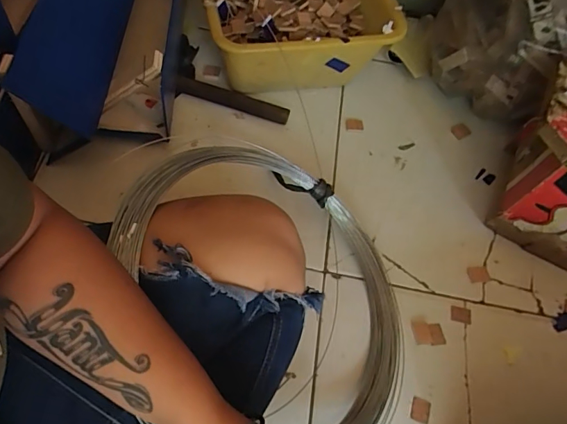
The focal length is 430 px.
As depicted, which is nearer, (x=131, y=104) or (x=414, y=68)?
(x=131, y=104)

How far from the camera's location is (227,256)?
369 millimetres

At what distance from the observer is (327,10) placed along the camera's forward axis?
0.65 meters

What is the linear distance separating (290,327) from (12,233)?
0.797 ft

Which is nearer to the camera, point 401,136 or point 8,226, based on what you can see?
point 8,226

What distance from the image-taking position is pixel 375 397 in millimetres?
461

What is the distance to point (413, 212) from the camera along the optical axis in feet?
2.06

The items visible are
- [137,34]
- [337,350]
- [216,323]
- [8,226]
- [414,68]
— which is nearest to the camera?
[8,226]

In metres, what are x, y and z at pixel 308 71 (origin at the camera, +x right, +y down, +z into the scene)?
(0.034, -0.205, 0.638)

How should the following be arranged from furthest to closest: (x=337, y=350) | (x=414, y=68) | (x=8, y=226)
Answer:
(x=414, y=68)
(x=337, y=350)
(x=8, y=226)

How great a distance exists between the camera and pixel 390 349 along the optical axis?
501 mm

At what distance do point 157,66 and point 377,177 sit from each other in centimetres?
34.3

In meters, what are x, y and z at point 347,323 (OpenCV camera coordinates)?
(0.073, 0.133, 0.526)

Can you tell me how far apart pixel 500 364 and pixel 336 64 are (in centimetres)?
44.1

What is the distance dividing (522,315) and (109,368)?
1.638 ft

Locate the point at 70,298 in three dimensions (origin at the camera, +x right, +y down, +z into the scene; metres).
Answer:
(-0.144, 0.058, 0.278)

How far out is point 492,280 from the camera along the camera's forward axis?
1.925ft

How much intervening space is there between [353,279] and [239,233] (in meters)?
0.22

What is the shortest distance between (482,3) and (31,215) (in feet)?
2.09

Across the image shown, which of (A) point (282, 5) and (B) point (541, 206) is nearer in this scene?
(B) point (541, 206)

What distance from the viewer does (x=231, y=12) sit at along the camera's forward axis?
2.190 feet

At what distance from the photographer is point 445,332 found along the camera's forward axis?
543mm

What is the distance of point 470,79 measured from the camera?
65.5 cm
